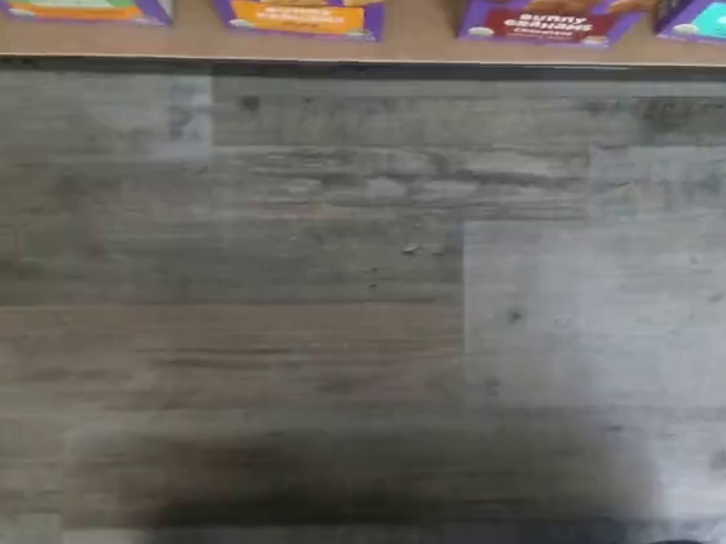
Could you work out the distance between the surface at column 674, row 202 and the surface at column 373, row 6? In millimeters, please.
approximately 368 millimeters
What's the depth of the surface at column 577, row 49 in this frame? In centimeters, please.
approximately 68.8 centimeters
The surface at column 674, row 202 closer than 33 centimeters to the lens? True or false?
false
